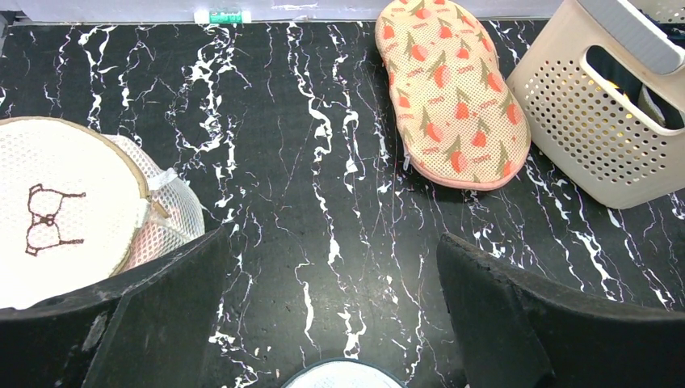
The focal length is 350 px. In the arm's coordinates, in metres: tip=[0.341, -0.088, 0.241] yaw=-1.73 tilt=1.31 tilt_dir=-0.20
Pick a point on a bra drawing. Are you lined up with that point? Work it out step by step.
Bra drawing: pixel (57, 209)
Where the gripper would land if it went straight down: (304, 310)
Offset right in the picture ~ -0.201 m
Offset up in the picture ~ 0.059 m
Picture right, in the arm's axes = (cos(yaw), sin(yaw)) = (cos(-1.73), sin(-1.73)) = (-0.159, -0.987)
Picture up, in the arm's axes = (-sin(yaw), cos(yaw)) = (0.987, -0.159)
Move = offset right * picture right + offset up * picture up = -0.201 * (-0.159, -0.987) + 0.059 * (0.987, -0.159) = (0.090, 0.189) m
New position = tip + move = (0.341, -0.088) + (0.090, 0.189) = (0.431, 0.101) m
Length of the move = sqrt(0.090**2 + 0.189**2) = 0.209 m
Lined up (within 0.02 m)? 0.209 >= 0.02, so no
